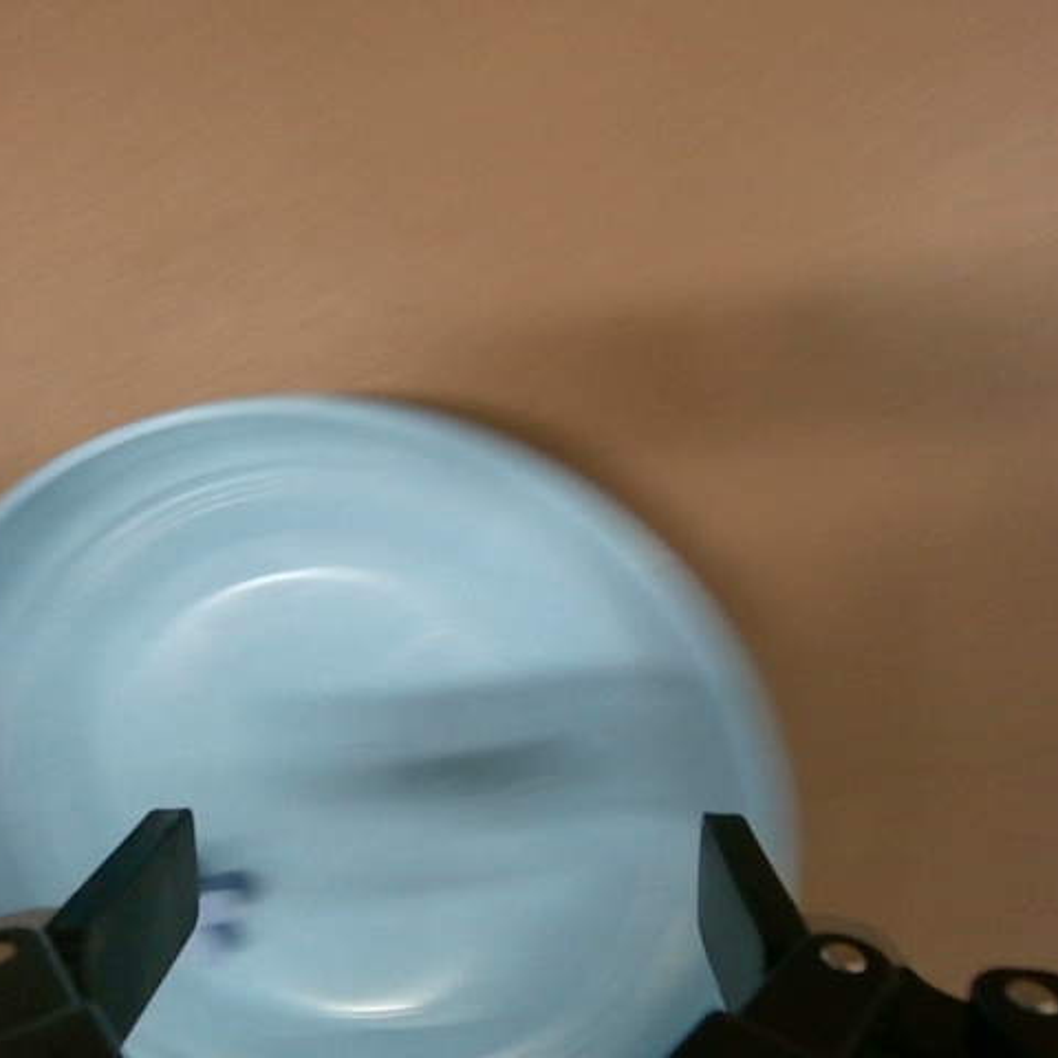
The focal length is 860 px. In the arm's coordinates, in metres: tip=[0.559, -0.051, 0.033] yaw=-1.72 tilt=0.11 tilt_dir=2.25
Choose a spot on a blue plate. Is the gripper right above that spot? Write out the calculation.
Blue plate: pixel (446, 710)
Going straight down, the gripper lands at: (468, 778)
Gap right in the picture ≈ -0.005 m
Gap up in the picture ≈ 0.017 m
Picture right, in the arm's axes = (cos(yaw), sin(yaw)) = (cos(-1.72), sin(-1.72)) = (-0.149, -0.989)
Picture up, in the arm's axes = (-sin(yaw), cos(yaw)) = (0.989, -0.149)
Move = gap right × picture right + gap up × picture up = -0.005 × (-0.149, -0.989) + 0.017 × (0.989, -0.149) = (0.018, 0.002) m
Goal = tip + move = (0.559, -0.051) + (0.018, 0.002) = (0.577, -0.049) m
Distance to move = √(0.018² + 0.002²) = 0.018 m
Lined up (within 0.02 m)? 0.018 < 0.02, so yes
